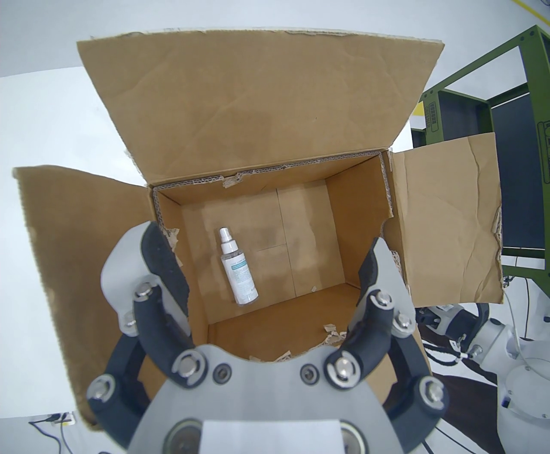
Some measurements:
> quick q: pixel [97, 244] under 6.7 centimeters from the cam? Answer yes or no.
no
